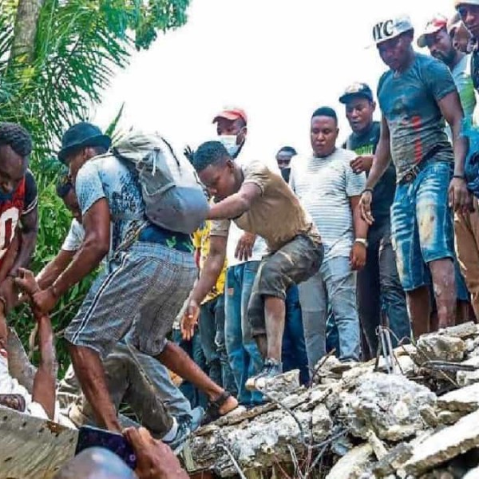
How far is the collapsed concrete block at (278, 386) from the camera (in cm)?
579.3
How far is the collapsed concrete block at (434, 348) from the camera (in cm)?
483.6
